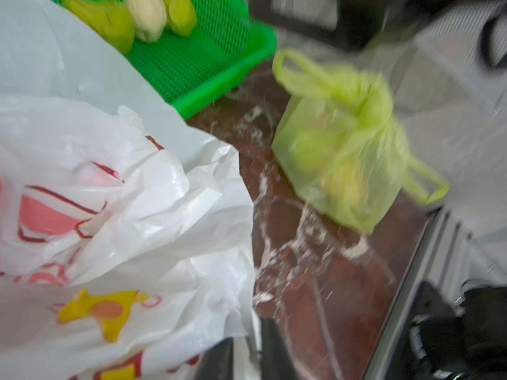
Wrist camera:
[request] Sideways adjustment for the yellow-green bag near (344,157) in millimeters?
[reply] right: 141
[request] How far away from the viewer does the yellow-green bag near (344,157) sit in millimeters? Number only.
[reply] 364
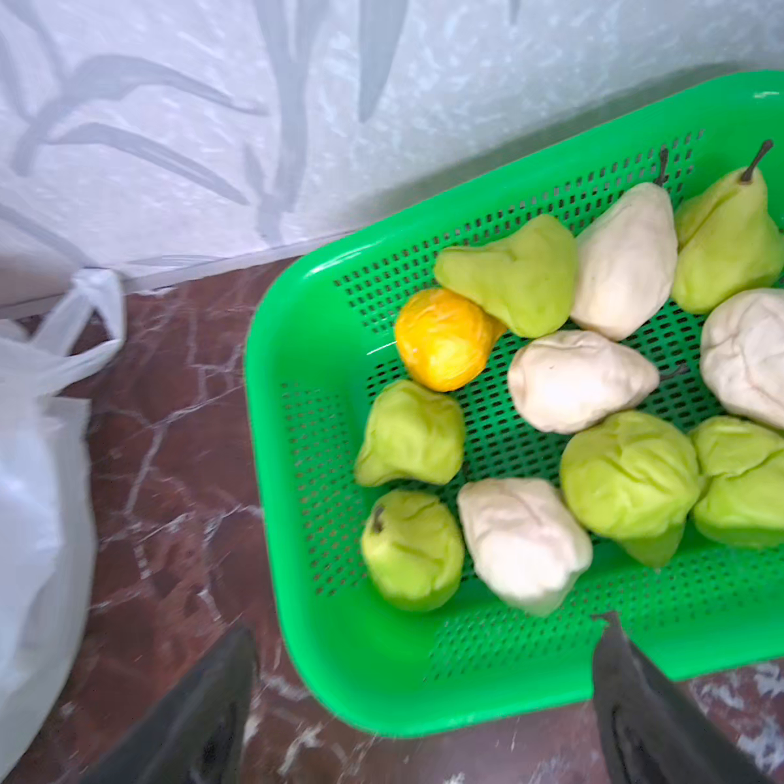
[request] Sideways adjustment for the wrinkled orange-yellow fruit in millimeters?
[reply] right: 17
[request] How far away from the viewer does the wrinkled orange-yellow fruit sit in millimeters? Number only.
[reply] 286
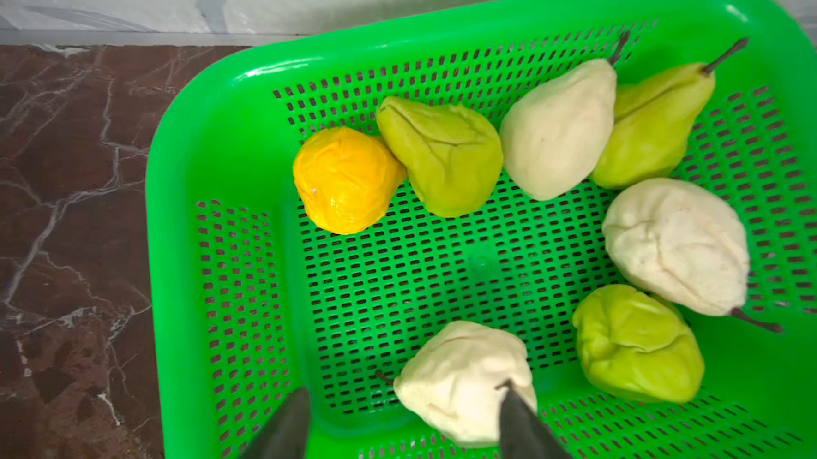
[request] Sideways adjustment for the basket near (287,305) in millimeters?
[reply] left: 87
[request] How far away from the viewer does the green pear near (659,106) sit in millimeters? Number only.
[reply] 196
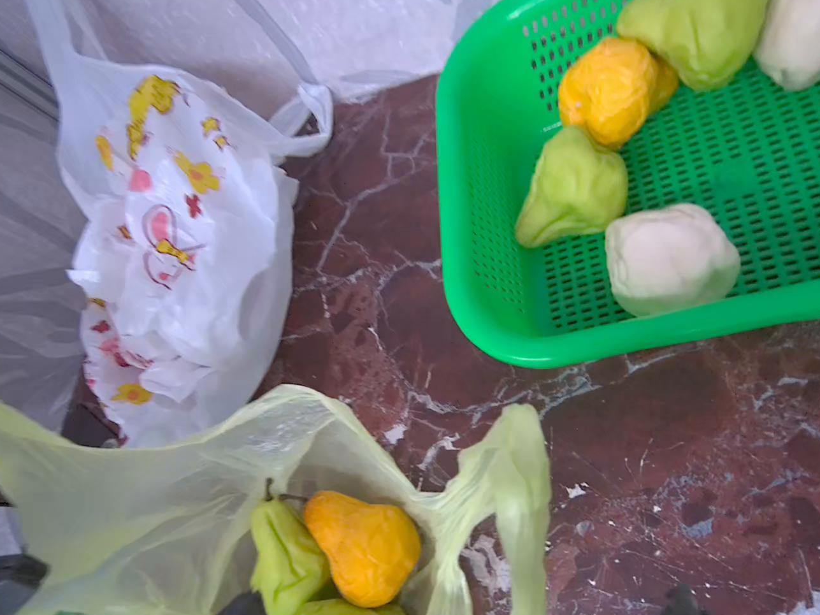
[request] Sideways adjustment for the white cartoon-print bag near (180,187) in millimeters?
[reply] left: 237
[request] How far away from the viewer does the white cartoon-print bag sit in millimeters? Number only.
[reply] 362
